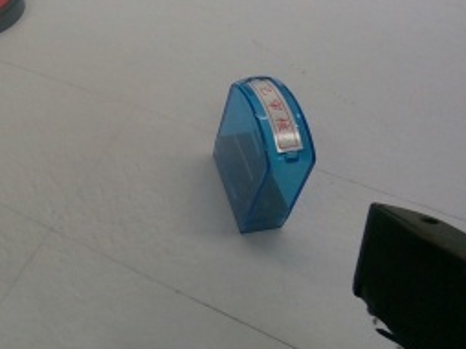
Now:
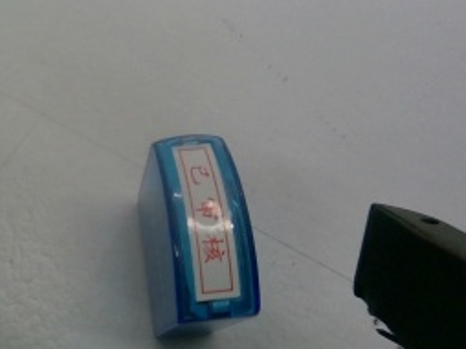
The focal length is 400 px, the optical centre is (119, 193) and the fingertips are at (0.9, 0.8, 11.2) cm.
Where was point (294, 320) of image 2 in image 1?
[340, 217]
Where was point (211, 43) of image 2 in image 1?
[247, 55]
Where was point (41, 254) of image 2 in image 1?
[149, 190]
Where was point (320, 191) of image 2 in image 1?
[343, 137]
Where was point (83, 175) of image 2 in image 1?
[170, 140]
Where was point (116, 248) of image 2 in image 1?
[202, 182]
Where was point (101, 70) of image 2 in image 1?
[172, 77]
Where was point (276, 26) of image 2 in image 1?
[291, 41]
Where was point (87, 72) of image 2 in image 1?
[161, 79]
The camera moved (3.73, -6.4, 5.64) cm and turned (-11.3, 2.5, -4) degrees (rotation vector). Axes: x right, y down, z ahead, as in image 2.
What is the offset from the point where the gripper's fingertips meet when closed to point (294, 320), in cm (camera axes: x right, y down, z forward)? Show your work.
Same point in image 1: (340, 217)
Lens distortion: small
With the camera's turn undone = (340, 217) rotated by (11.3, -2.5, 4) degrees = (319, 153)
Disparity in y = 153 - 320 = -167 px
Pixels from centre = 153 - 193 = -40 px
Depth = (focal length · move down - pixels from centre · move ahead) / disparity = (400 · (-6.4) - (-40) · 5.64) / (-167) = (-2560 - (-225.6)) / (-167) = -2334.4 / (-167) = 14.0 cm
Right of the camera = (x - centre x) · depth / focal length = (294 - 119) · 14.0 / 400 = 6.1 cm
Down from the camera = (y - centre y) · depth / focal length = (320 - 193) · 14.0 / 400 = 4.4 cm
From the fingertips = (right, down, depth) - fingertips = (6.1, 4.4, 14.0) - (0.9, 0.8, 11.2) = (5.2, 3.6, 2.8) cm
Between the fingers? no
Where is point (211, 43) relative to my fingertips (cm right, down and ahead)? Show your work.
Same point in image 1: (247, 55)
Lens distortion: small
With the camera's turn undone = (247, 55) rotated by (11.3, -2.5, 4) degrees = (252, -28)
Disparity in y = -28 - 43 = -71 px
Pixels from centre = -28 - 193 = -221 px
Depth = (focal length · move down - pixels from centre · move ahead) / disparity = (400 · (-6.4) - (-221) · 5.64) / (-71) = (-2560 - (-1246.44)) / (-71) = -1313.56 / (-71) = 18.5 cm
Right of the camera = (x - centre x) · depth / focal length = (211 - 119) · 18.5 / 400 = 4.3 cm
Down from the camera = (y - centre y) · depth / focal length = (43 - 193) · 18.5 / 400 = -6.9 cm
From the fingertips = (right, down, depth) - fingertips = (4.3, -6.9, 18.5) - (0.9, 0.8, 11.2) = (3.4, -7.7, 7.3) cm
Between the fingers? no
